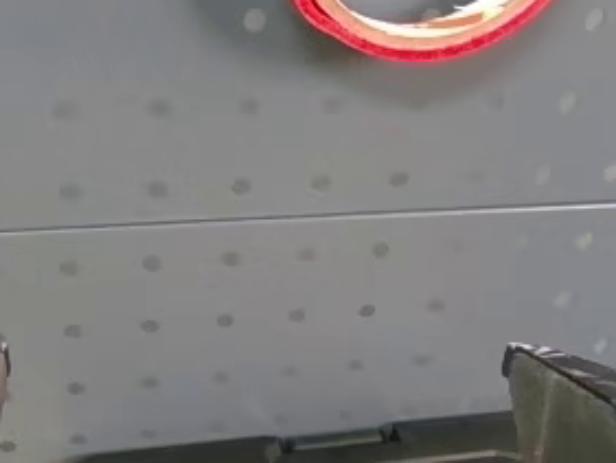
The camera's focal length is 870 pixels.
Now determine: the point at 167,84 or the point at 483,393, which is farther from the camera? point at 483,393
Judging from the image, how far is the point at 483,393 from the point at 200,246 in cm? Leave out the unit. 12.8
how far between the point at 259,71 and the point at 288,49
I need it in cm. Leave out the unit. 0.9
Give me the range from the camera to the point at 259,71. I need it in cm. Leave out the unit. 23.4
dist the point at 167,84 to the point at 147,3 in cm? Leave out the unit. 2.2
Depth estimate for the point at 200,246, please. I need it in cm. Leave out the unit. 25.6
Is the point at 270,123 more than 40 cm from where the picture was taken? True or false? False.
